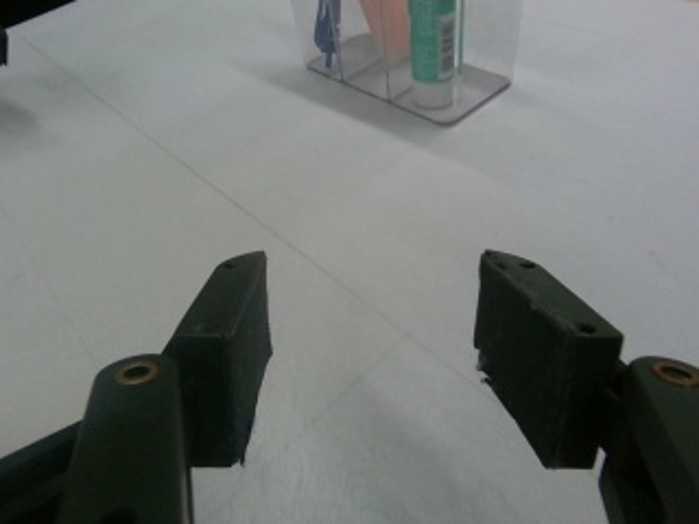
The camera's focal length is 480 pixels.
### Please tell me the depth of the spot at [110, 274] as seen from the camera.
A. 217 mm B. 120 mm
A.

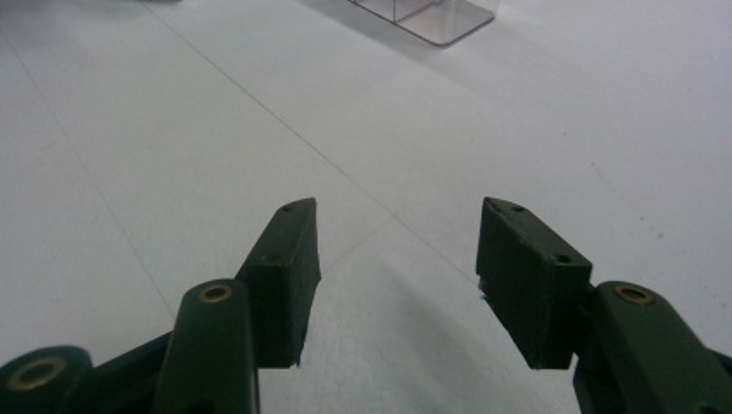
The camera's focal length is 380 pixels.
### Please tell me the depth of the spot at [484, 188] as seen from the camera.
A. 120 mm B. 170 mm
B.

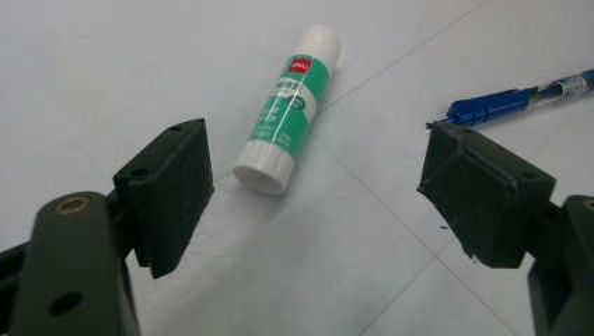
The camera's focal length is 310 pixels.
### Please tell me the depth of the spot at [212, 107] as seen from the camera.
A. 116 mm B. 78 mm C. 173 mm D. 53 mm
C.

